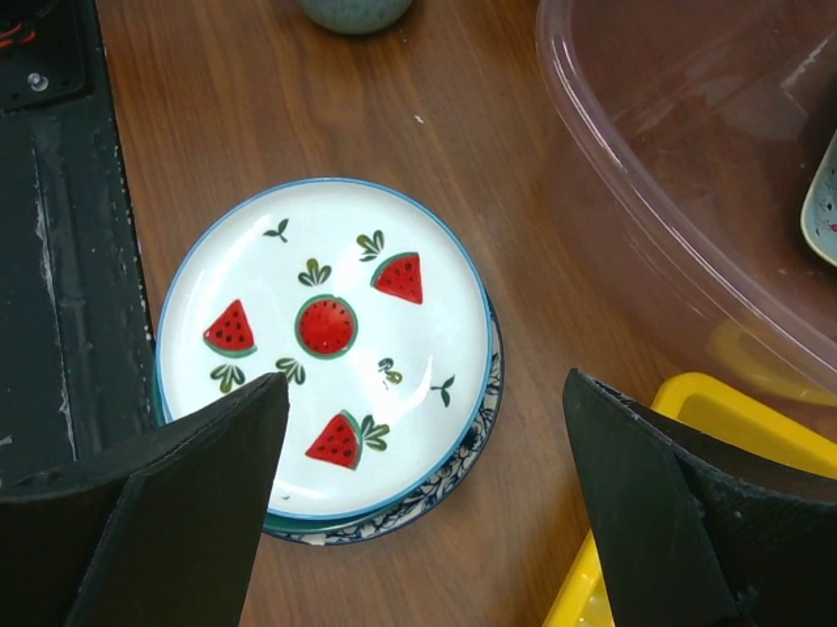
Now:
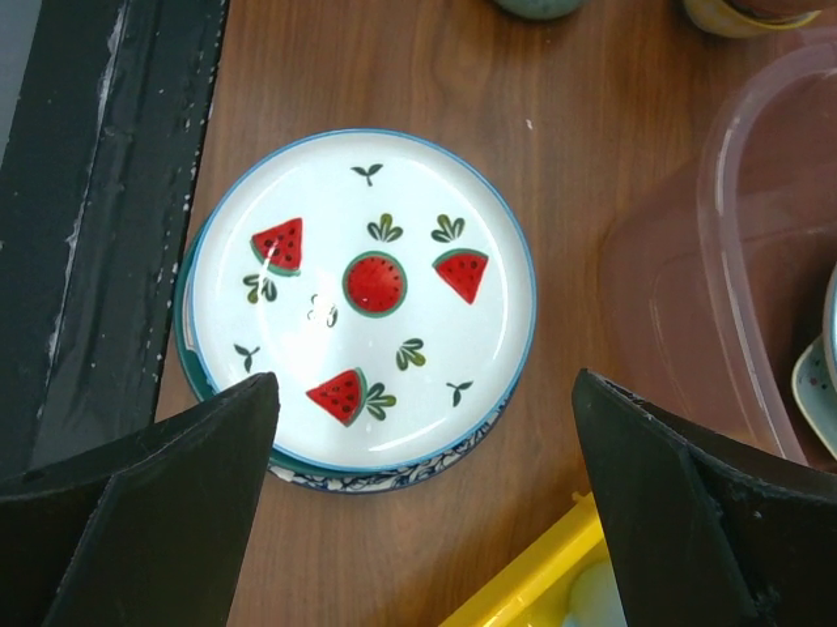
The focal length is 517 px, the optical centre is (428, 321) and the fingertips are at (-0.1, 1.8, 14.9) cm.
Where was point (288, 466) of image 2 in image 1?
[316, 531]
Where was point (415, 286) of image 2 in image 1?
[363, 312]
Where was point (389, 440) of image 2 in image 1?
[398, 466]
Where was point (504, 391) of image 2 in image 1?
[484, 373]
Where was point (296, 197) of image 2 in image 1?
[225, 282]
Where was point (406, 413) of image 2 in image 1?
[404, 433]
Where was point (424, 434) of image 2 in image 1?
[428, 445]
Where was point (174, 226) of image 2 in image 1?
[144, 357]
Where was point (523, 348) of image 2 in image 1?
[485, 323]
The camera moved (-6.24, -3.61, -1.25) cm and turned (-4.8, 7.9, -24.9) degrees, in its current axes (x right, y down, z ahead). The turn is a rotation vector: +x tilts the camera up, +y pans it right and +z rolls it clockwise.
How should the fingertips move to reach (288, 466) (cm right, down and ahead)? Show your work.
Match in image 1: (316, 531)
Lens distortion: small
Without the rotation = (316, 531) rotated by (4.8, -7.9, 24.9) degrees = (172, 410)
Parallax in x = 172 - 288 = -116 px
Pixels from centre = 172 - 428 = -256 px
Depth = (focal length * move right - pixels from centre * move ahead) / parallax = (517 * (-6.24) - (-256) * (-1.25)) / (-116) = (-3226.08 - 320) / (-116) = -3546.08 / (-116) = 30.6 cm
Right of the camera: about -8.4 cm
Down from the camera: about 8.7 cm
From the fingertips = (right, down, depth) - fingertips = (-8.4, 8.7, 30.6) - (-0.1, 1.8, 14.9) = (-8.3, 6.9, 15.7) cm
Between the fingers? no
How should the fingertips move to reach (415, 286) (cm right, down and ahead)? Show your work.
Match in image 1: (363, 312)
Lens distortion: small
Without the rotation = (363, 312) rotated by (4.8, -7.9, 24.9) degrees = (310, 226)
Parallax in x = 310 - 415 = -105 px
Pixels from centre = 310 - 428 = -118 px
Depth = (focal length * move right - pixels from centre * move ahead) / parallax = (517 * (-6.24) - (-118) * (-1.25)) / (-105) = (-3226.08 - 147.5) / (-105) = -3373.58 / (-105) = 32.1 cm
Right of the camera = (x - centre x) * depth / focal length = (415 - 428) * 32.1 / 517 = -0.8 cm
Down from the camera = (y - centre y) * depth / focal length = (286 - 321) * 32.1 / 517 = -2.2 cm
From the fingertips = (right, down, depth) - fingertips = (-0.8, -2.2, 32.1) - (-0.1, 1.8, 14.9) = (-0.7, -4.0, 17.2) cm
Between the fingers? no
